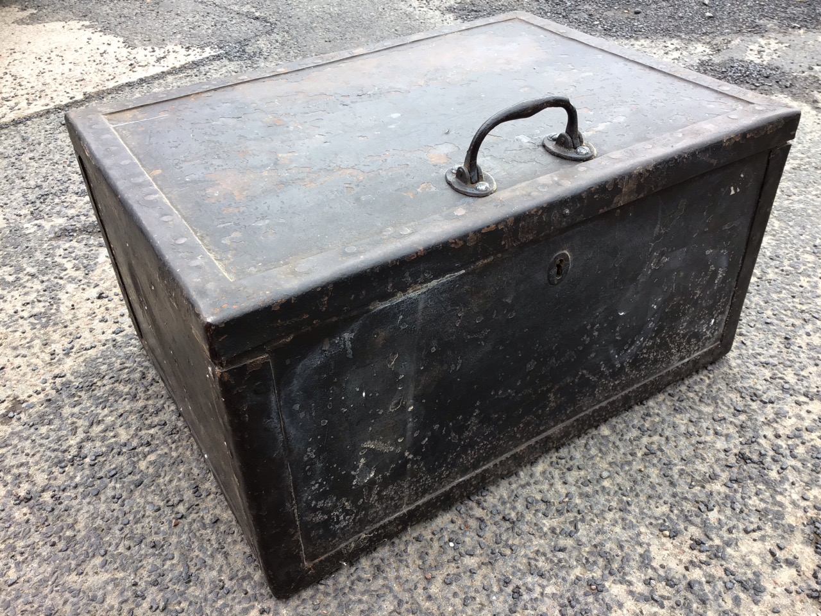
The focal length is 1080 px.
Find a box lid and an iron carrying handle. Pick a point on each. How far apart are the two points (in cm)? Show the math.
Box lid: at (380, 166), depth ≈ 81.2 cm
Iron carrying handle: at (519, 111), depth ≈ 77.9 cm
Difference in the image plane ≈ 10.7 cm
Depth difference = 81.2 - 77.9 = 3.3 cm
Straight-line distance = √(difference in the image plane² + depth difference²) = √(10.7² + 3.3²) = 11.2 cm
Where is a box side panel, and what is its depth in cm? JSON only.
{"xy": [504, 354], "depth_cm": 83.6}
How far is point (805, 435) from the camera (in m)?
0.966
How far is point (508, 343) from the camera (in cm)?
83.1
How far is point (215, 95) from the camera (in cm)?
93.0
